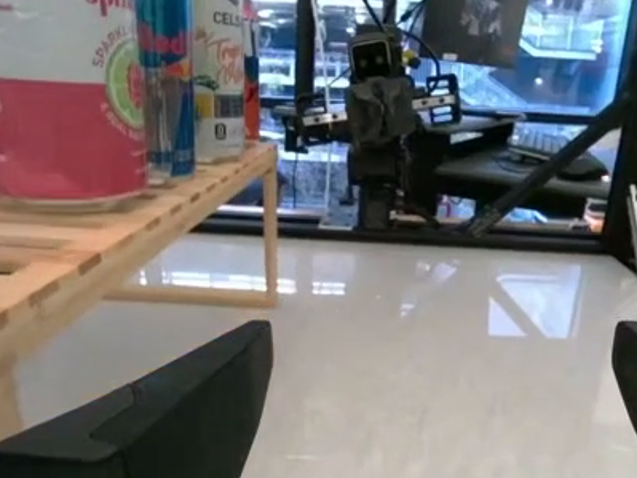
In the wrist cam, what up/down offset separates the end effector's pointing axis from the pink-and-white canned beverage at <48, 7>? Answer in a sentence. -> It's 7.7 cm up.
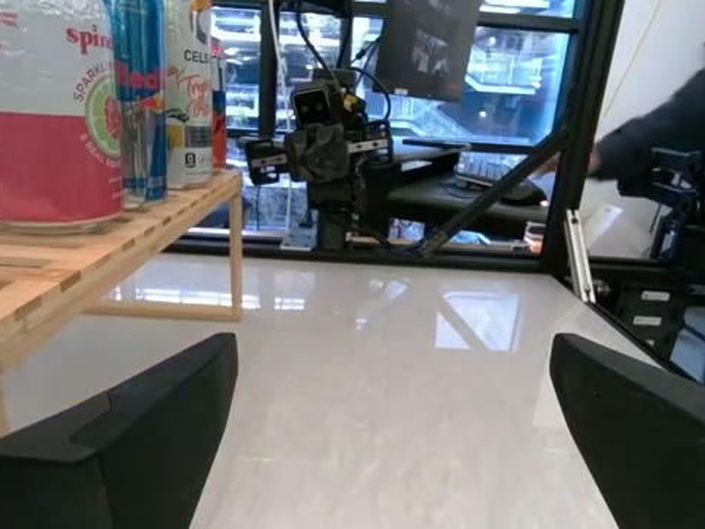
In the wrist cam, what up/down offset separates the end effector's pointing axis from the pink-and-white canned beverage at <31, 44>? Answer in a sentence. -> It's 7.7 cm up.
